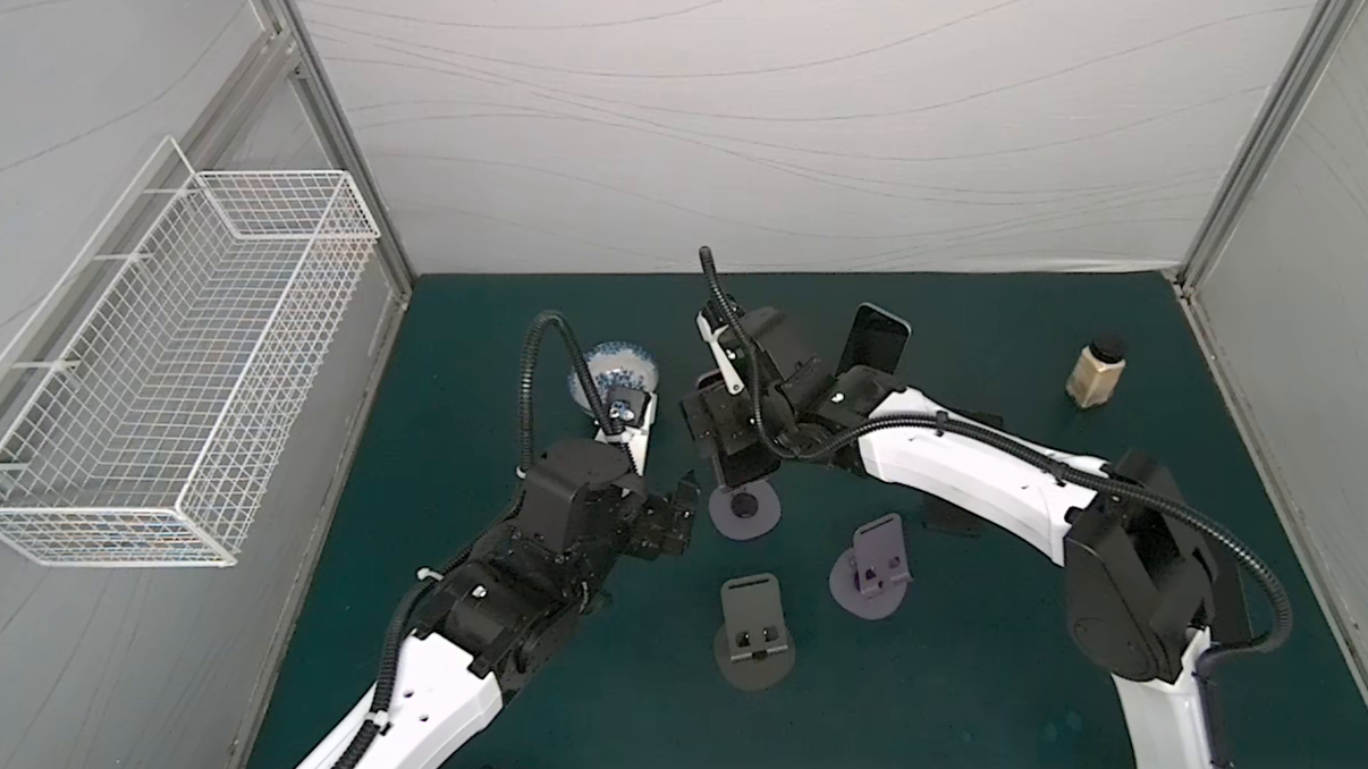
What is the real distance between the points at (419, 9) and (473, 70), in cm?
8.8
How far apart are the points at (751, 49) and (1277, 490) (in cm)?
86.5
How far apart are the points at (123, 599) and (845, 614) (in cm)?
67.9
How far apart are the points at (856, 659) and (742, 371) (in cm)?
38.1
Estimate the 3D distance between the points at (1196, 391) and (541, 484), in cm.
92.6
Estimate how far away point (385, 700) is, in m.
0.49
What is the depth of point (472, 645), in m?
0.52
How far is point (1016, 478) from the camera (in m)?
0.57
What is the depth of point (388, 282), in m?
1.24
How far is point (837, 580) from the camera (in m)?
0.94
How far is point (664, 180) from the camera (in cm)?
113.3
